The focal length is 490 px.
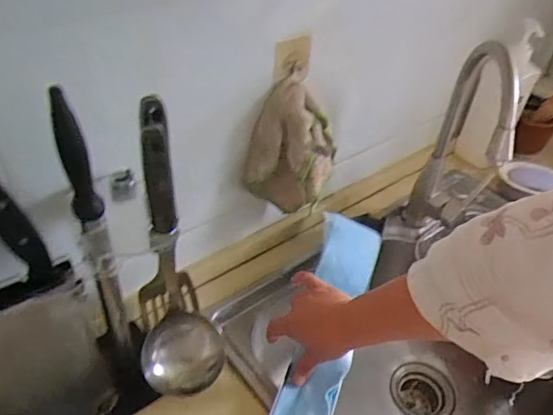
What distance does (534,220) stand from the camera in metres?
0.382

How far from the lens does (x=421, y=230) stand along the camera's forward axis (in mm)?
883

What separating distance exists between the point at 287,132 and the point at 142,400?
14.93 inches

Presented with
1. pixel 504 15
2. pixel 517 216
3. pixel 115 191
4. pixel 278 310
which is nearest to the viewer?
pixel 517 216

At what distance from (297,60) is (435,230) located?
43.3 cm

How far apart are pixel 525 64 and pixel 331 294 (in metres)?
0.620

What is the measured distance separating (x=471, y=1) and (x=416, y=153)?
0.286 meters

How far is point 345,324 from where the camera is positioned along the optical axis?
21.31 inches

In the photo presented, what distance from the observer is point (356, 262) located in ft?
2.255

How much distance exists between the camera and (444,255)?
1.410ft

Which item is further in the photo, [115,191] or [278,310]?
[278,310]

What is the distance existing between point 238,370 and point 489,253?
359 millimetres

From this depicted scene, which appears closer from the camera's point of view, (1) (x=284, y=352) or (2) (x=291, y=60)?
(2) (x=291, y=60)

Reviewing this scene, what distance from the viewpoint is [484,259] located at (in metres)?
0.397

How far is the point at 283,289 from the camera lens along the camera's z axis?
752 mm

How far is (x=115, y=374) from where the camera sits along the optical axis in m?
0.606

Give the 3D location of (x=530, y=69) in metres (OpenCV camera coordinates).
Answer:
(0.470, -0.254, 0.905)

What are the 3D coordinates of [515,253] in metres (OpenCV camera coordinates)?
(0.182, 0.035, 0.374)

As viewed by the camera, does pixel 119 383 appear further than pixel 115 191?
Yes

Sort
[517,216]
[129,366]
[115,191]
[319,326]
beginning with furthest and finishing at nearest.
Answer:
[129,366]
[319,326]
[115,191]
[517,216]

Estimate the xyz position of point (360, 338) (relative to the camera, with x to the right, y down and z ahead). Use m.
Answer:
(0.092, 0.142, 0.532)

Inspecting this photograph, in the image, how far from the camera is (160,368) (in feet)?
1.772

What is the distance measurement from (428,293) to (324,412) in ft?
0.708
